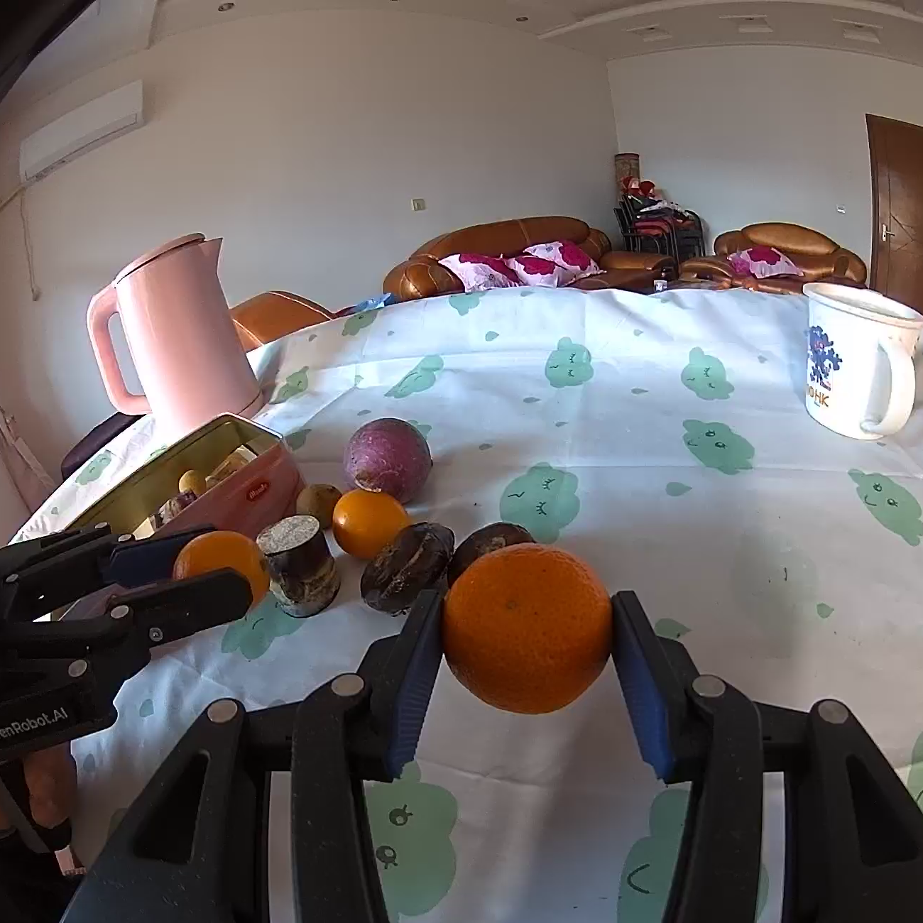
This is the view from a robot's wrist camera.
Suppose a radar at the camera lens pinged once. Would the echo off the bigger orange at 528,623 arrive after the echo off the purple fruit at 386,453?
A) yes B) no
B)
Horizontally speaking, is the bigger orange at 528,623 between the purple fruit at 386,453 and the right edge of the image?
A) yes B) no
A)
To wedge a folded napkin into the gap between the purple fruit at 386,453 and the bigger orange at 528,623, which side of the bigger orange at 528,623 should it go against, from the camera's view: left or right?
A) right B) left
B)
